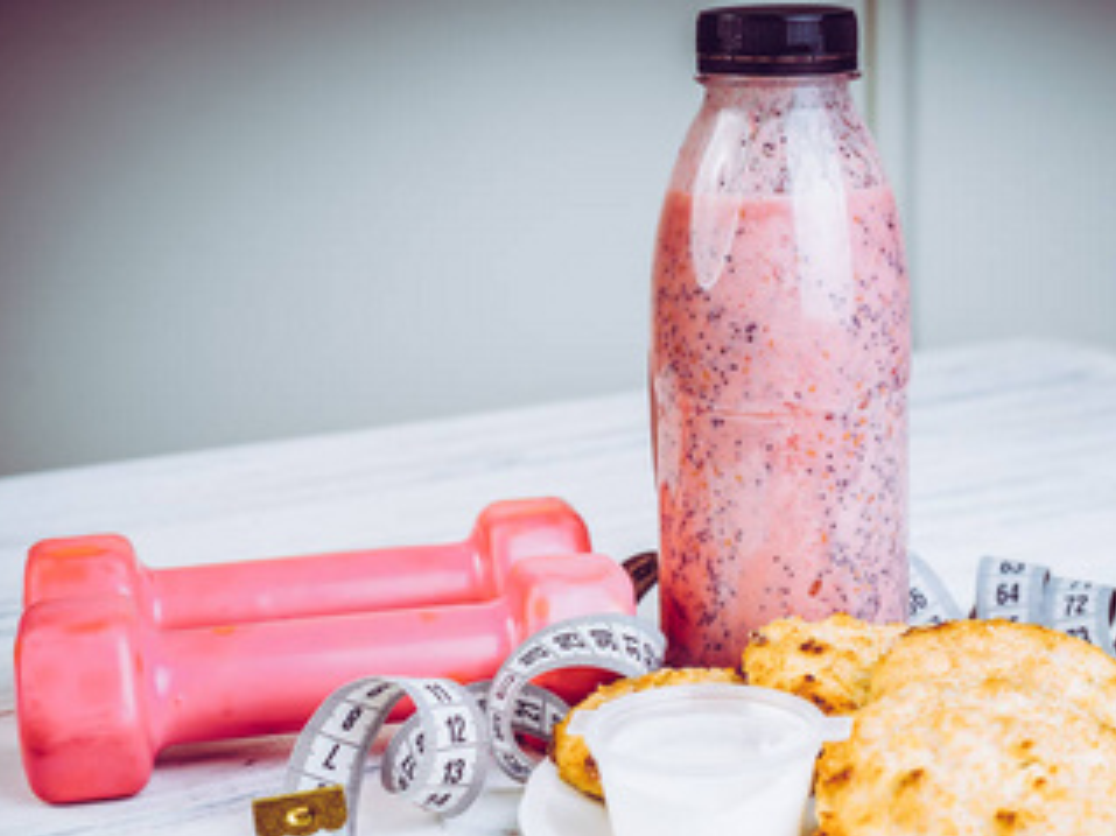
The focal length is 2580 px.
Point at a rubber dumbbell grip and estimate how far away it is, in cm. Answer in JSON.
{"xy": [313, 662], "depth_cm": 77.5}
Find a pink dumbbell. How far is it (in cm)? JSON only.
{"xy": [250, 666], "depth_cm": 77.0}
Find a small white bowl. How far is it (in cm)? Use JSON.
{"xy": [708, 781], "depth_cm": 65.9}
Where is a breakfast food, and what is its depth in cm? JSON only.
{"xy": [974, 799], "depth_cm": 65.4}
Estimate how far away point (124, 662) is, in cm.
74.0
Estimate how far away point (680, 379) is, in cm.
79.5
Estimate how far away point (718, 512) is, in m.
0.80
